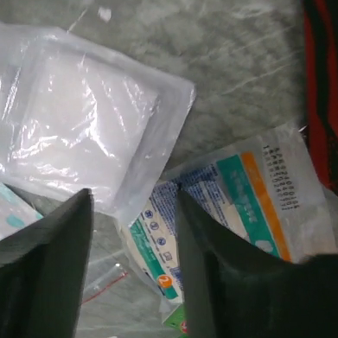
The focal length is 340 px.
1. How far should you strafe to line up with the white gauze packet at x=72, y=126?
3.6 cm left
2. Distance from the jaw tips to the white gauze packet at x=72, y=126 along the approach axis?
Around 5.4 cm
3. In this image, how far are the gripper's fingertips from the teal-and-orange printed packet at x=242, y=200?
Around 8.7 cm
